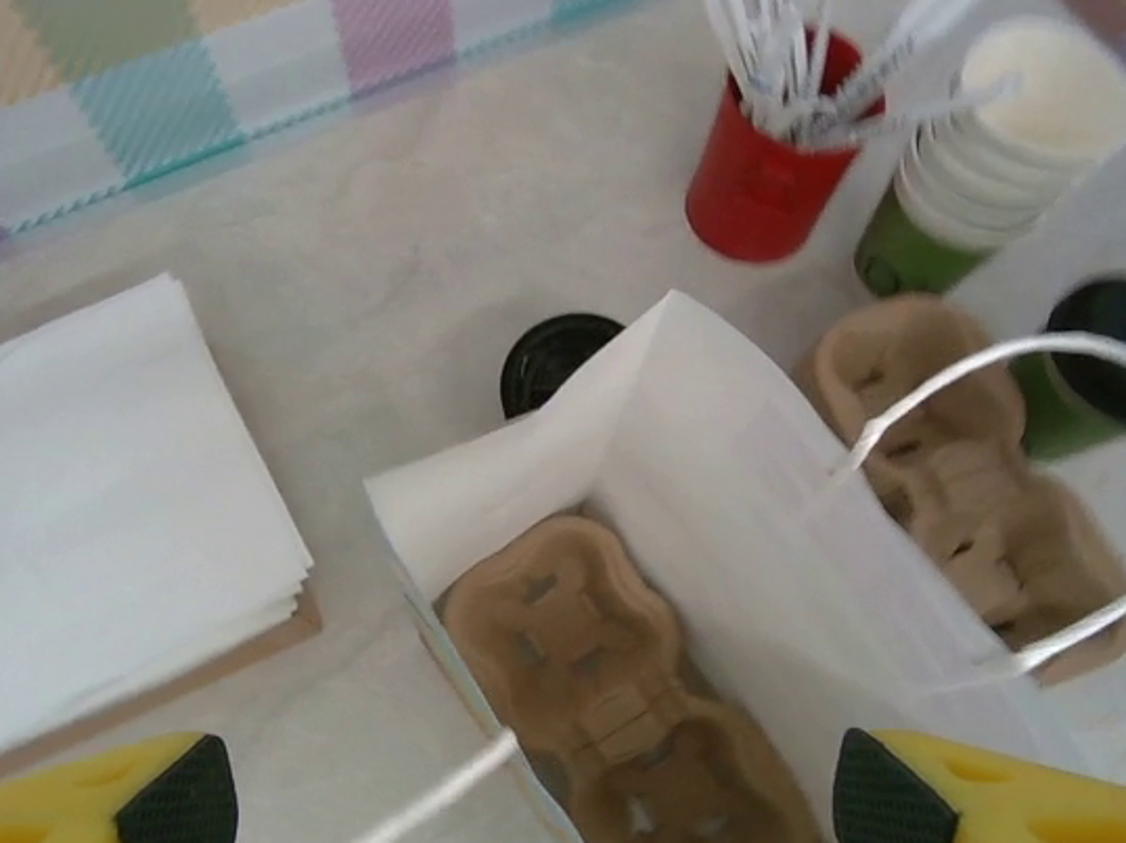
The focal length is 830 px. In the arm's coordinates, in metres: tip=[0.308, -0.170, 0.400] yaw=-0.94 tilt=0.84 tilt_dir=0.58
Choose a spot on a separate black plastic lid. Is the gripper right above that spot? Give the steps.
Separate black plastic lid: at (561, 344)
Spot straight below the gripper: (492, 794)
Offset right in the picture ≈ 0.038 m
Offset up in the picture ≈ 0.245 m
Picture right, in the arm's axes = (cos(yaw), sin(yaw)) = (cos(-0.94), sin(-0.94)) = (0.590, -0.808)
Picture up, in the arm's axes = (-sin(yaw), cos(yaw)) = (0.808, 0.590)
Move = offset right × picture right + offset up × picture up = 0.038 × (0.590, -0.808) + 0.245 × (0.808, 0.590) = (0.220, 0.114) m
Target = tip + move = (0.308, -0.170) + (0.220, 0.114) = (0.528, -0.056) m
Length of the move = √(0.220² + 0.114²) = 0.248 m
Lined up (within 0.02 m)? 0.248 ≥ 0.02, so no
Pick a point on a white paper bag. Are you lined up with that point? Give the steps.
White paper bag: at (821, 622)
Spot straight below the gripper: (492, 794)
Offset right in the picture ≈ 0.111 m
Offset up in the picture ≈ 0.053 m
Picture right, in the arm's axes = (cos(yaw), sin(yaw)) = (cos(-0.94), sin(-0.94)) = (0.590, -0.808)
Picture up, in the arm's axes = (-sin(yaw), cos(yaw)) = (0.808, 0.590)
Move = offset right × picture right + offset up × picture up = 0.111 × (0.590, -0.808) + 0.053 × (0.808, 0.590) = (0.108, -0.058) m
Target = tip + move = (0.308, -0.170) + (0.108, -0.058) = (0.416, -0.228) m
Length of the move = √(0.108² + (-0.058)²) = 0.123 m
Lined up (within 0.02 m)? 0.123 ≥ 0.02, so no
